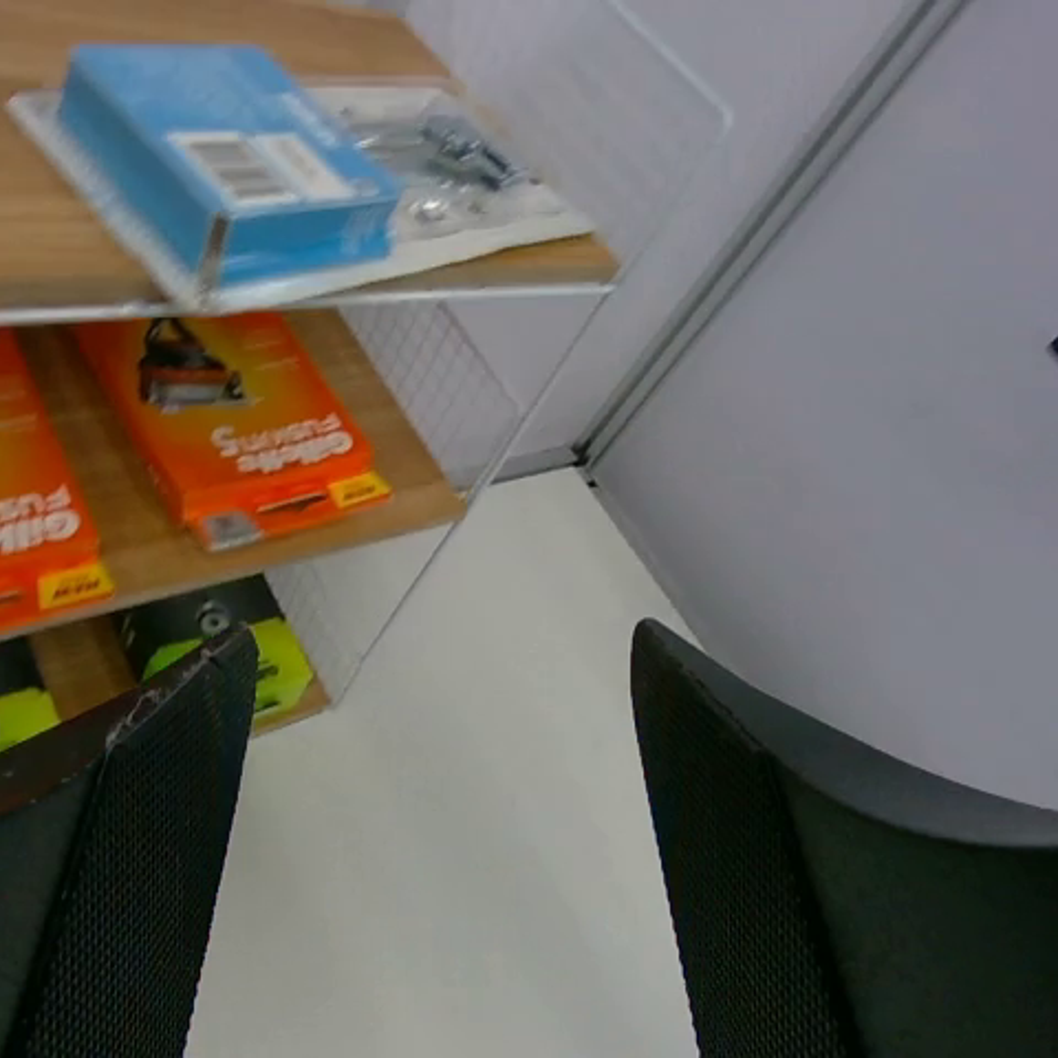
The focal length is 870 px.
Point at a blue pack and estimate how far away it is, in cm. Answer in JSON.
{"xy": [258, 188], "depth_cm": 23.8}
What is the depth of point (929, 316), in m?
0.695
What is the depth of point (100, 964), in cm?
8.3
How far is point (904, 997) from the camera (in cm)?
6.3
